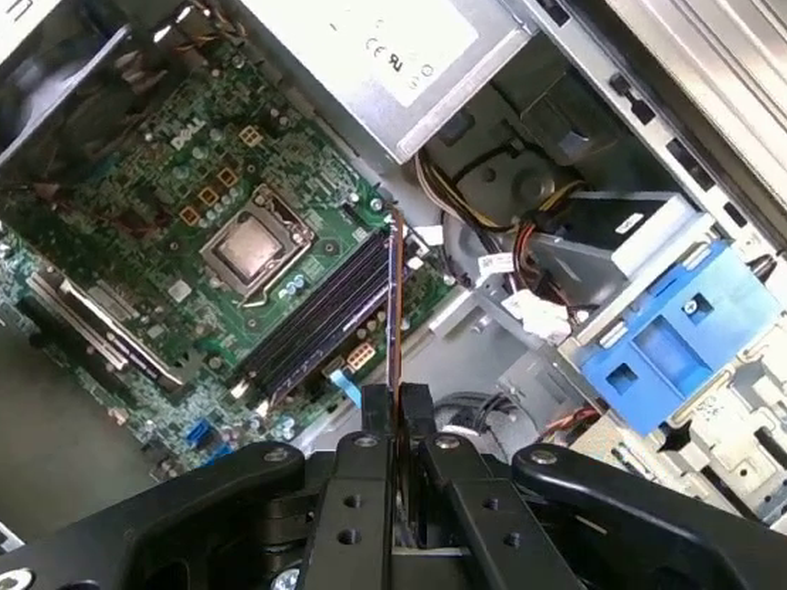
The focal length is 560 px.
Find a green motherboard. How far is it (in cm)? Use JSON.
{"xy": [203, 231], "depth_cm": 38.1}
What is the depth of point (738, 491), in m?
0.253
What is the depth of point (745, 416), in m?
0.249
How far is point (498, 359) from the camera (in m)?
0.412
